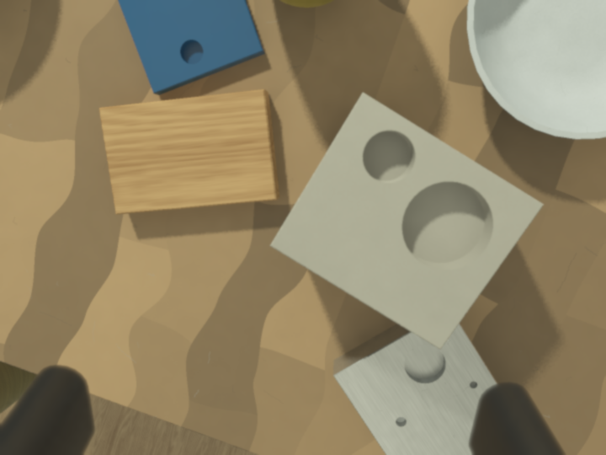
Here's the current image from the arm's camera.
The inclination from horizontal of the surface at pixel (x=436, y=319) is 0 degrees.
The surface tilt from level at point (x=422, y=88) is 0 degrees.
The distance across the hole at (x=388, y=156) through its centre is 2.2 cm.
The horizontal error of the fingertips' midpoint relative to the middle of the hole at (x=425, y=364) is 9.2 cm.
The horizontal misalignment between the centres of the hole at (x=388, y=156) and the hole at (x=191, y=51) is 11.8 cm.
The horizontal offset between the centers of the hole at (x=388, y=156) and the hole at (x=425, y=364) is 12.1 cm.
